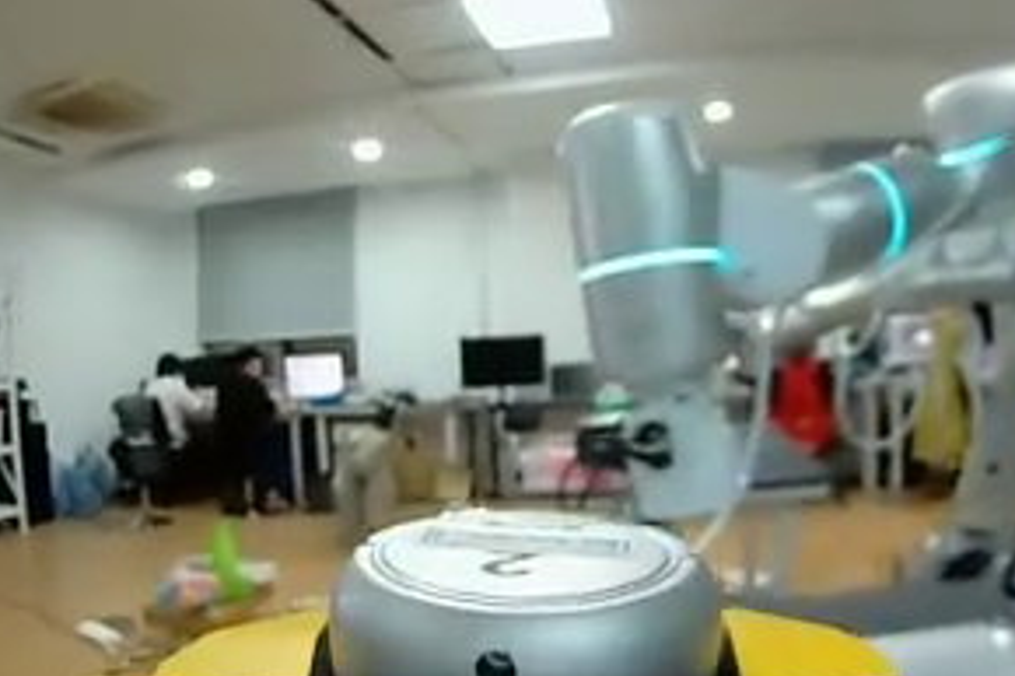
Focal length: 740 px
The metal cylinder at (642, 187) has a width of 3.7 inches.
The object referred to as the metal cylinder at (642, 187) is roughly 7.5 inches long.
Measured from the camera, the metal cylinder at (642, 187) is 19.2 inches away.
